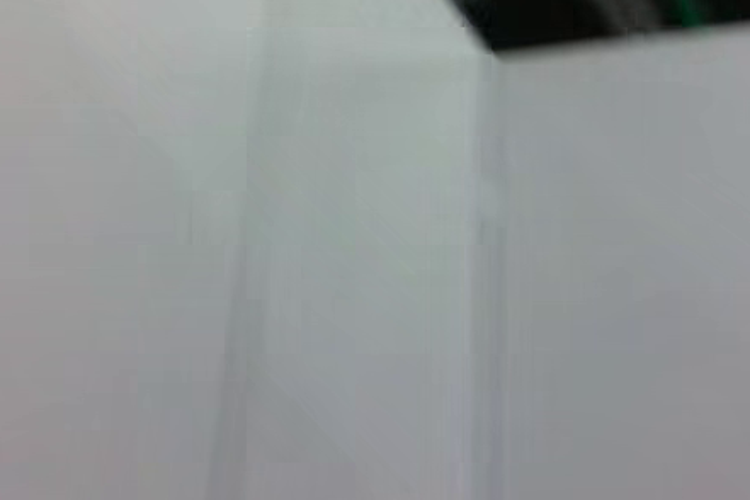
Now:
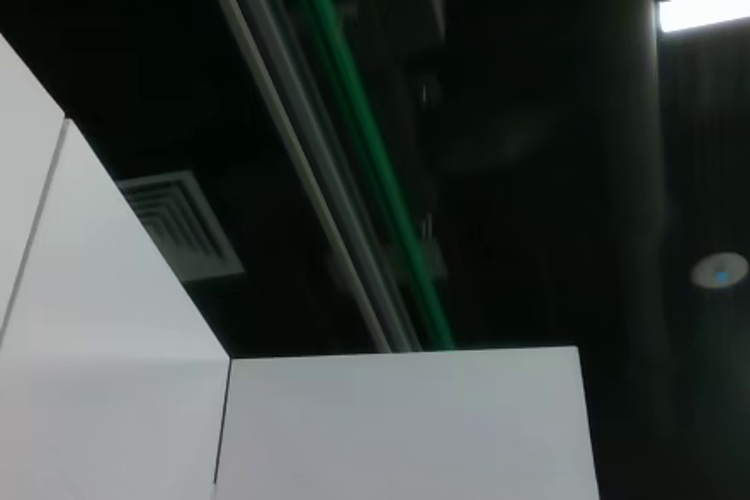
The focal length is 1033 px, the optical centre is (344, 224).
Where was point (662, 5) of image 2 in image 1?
out of view
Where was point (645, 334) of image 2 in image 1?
out of view
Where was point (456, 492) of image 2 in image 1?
[739, 178]
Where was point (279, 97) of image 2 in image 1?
out of view
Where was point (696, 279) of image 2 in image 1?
out of view
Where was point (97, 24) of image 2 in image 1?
out of view
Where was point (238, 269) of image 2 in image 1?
out of view
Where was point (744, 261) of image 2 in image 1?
out of view
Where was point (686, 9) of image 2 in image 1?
out of view
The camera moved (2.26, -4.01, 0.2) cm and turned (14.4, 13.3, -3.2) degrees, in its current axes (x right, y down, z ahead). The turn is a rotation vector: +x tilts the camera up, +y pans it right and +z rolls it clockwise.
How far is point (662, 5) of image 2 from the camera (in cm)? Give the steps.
Same point in image 1: out of view, so can't triangulate
Depth ≈ 280.2 cm
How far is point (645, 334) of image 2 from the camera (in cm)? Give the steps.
Same point in image 1: out of view, so can't triangulate
Depth ≈ 419.9 cm
